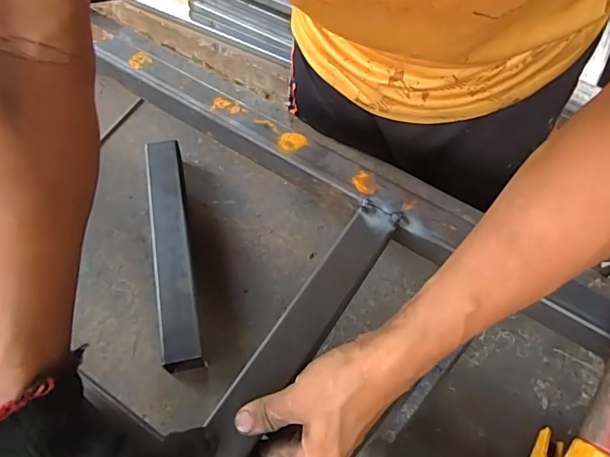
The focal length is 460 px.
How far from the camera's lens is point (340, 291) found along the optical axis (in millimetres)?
403

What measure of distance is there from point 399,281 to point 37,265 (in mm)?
364

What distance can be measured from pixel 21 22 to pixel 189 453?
283mm

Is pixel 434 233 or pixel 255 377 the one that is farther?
pixel 434 233

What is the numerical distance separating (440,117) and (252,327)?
305 millimetres

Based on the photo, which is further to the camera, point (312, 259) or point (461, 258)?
point (312, 259)

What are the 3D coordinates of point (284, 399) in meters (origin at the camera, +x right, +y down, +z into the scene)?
(-0.014, 0.119, 0.320)

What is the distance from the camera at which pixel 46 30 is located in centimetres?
25.1

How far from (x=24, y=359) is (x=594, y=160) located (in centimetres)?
34.4

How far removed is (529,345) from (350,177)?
0.851ft

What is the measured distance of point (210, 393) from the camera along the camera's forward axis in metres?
0.446

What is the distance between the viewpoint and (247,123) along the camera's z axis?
0.499 m

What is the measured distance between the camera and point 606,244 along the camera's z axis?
267 mm

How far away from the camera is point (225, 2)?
1438 mm

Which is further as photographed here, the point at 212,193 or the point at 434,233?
the point at 212,193

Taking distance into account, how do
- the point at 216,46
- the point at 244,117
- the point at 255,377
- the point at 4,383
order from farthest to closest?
1. the point at 216,46
2. the point at 244,117
3. the point at 255,377
4. the point at 4,383

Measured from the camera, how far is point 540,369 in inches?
18.84

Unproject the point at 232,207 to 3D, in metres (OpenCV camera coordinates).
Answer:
(-0.088, -0.025, 0.559)

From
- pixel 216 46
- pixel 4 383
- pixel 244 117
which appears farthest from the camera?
pixel 216 46

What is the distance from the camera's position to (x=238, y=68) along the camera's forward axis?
1.561m

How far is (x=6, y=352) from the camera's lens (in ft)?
0.866

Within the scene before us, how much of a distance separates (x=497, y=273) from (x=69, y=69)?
0.284 m

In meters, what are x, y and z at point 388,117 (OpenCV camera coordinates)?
(0.096, -0.127, 0.532)
